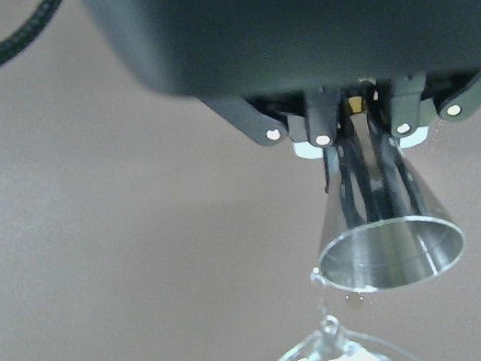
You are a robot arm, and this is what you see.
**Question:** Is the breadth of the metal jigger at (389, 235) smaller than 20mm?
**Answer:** no

